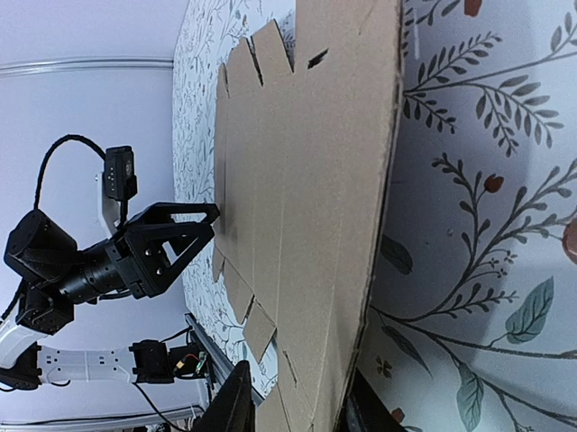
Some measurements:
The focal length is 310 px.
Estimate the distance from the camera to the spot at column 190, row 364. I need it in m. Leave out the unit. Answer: 0.529
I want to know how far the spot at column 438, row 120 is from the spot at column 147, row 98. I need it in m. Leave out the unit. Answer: 0.879
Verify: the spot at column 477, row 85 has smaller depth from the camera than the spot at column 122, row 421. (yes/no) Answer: Yes.
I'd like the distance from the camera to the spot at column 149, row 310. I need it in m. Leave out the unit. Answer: 0.736
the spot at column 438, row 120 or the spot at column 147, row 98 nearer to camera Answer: spot at column 438, row 120
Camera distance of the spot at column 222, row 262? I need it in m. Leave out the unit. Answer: 0.349
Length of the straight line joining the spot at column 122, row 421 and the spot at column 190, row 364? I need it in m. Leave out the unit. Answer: 0.412
